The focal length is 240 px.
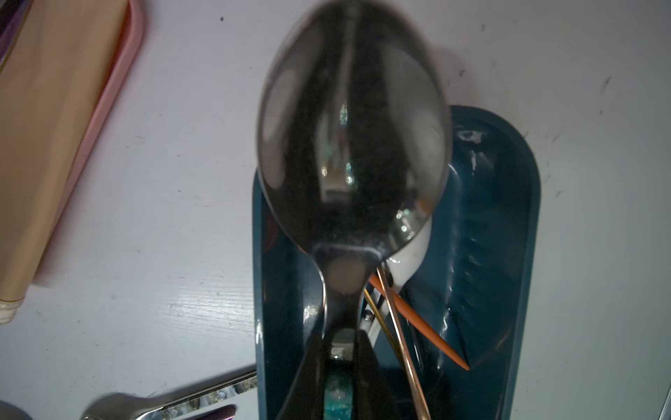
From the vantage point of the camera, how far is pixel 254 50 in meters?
0.180

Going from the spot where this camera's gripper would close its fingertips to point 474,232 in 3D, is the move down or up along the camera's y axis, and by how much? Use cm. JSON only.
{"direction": "up", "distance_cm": 3.4}

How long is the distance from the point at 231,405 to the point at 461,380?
210 mm

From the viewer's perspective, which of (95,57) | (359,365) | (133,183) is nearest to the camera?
(359,365)

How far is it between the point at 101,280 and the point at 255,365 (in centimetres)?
15.3

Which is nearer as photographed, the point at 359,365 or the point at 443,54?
the point at 359,365

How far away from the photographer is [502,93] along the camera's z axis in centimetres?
18.8

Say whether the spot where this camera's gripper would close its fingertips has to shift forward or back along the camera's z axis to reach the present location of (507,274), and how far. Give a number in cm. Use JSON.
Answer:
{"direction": "forward", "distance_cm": 5.6}

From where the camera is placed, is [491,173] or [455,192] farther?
[455,192]

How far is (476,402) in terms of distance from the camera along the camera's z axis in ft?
0.567

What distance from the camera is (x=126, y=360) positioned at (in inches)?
8.58

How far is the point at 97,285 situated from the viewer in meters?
0.206

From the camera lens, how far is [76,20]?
0.164m

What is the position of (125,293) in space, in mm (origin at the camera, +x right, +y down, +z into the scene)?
(-183, 70, 208)

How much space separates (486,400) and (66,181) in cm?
33.6

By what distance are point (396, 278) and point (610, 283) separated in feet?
0.664

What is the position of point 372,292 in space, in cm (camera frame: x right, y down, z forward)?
(3.2, 6.3, 19.1)

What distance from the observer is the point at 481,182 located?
0.566ft

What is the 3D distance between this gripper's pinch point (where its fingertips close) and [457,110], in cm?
12.6

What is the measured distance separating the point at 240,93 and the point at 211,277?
146mm

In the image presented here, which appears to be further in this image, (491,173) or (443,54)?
(443,54)

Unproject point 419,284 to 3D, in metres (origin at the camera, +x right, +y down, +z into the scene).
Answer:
(0.076, 0.061, 0.205)

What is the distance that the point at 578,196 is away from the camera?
0.655 ft

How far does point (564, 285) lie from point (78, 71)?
0.421 m

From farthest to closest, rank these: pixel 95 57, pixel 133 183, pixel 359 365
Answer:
pixel 133 183 > pixel 95 57 > pixel 359 365

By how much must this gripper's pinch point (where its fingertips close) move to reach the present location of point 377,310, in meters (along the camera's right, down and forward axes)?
(0.036, 0.027, 0.097)

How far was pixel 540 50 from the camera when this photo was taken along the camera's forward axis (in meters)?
0.183
